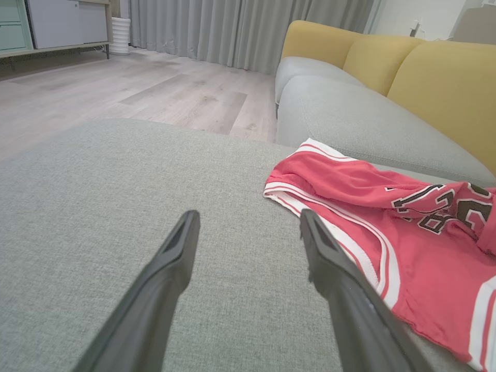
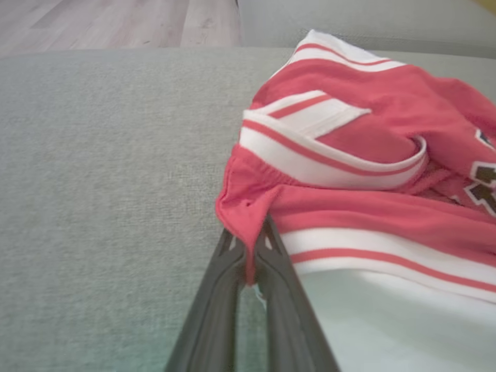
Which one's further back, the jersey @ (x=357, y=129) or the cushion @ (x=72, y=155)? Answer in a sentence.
When the jersey @ (x=357, y=129) and the cushion @ (x=72, y=155) are compared by camera distance, the farther is the cushion.

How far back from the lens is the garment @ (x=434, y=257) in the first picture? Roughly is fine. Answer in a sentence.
The distance from the camera to the garment @ (x=434, y=257) in the first picture is 242 mm.

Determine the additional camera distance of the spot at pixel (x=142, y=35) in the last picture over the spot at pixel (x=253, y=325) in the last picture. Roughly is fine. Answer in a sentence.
Subtracting the depth of the spot at pixel (x=253, y=325) in the last picture from that of the spot at pixel (x=142, y=35) in the last picture gives 1048 mm.

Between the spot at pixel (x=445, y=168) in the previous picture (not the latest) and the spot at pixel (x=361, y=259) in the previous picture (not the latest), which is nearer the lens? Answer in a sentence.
From the camera's viewpoint, the closer of the spot at pixel (x=361, y=259) in the previous picture (not the latest) and the spot at pixel (x=445, y=168) in the previous picture (not the latest) is the spot at pixel (x=361, y=259) in the previous picture (not the latest).

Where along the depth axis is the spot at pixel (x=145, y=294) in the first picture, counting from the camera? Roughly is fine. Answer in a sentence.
The range from the camera to the spot at pixel (x=145, y=294) in the first picture is 64 mm.

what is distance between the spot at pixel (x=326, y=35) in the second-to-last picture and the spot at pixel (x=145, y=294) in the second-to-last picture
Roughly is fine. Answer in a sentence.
The distance from the spot at pixel (x=326, y=35) in the second-to-last picture to the spot at pixel (x=145, y=294) in the second-to-last picture is 2902 mm.

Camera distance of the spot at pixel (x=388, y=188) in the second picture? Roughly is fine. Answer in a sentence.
The image puts the spot at pixel (x=388, y=188) in the second picture at a depth of 126 mm.

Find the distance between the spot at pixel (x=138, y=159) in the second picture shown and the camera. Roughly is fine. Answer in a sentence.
In camera coordinates, the spot at pixel (x=138, y=159) in the second picture shown has a depth of 161 mm.

